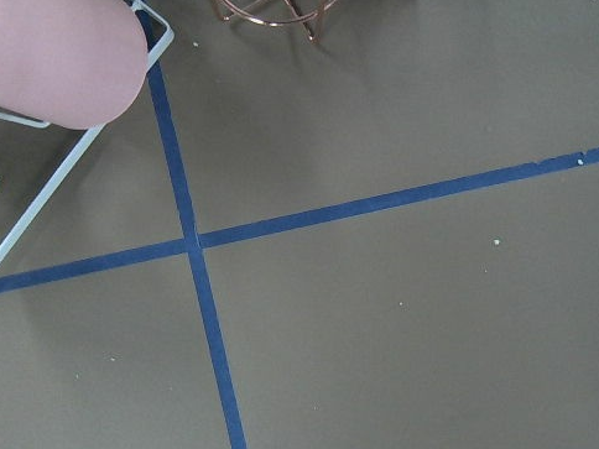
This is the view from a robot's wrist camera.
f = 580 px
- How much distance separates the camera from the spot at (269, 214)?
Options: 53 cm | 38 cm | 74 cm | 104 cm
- 38 cm
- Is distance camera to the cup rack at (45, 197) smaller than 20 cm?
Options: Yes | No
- No
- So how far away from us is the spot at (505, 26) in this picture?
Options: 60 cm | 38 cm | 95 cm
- 38 cm
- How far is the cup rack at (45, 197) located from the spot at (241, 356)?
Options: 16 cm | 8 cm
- 16 cm
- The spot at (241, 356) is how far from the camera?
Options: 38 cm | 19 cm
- 38 cm
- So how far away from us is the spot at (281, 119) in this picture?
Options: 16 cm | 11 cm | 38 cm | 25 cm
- 38 cm
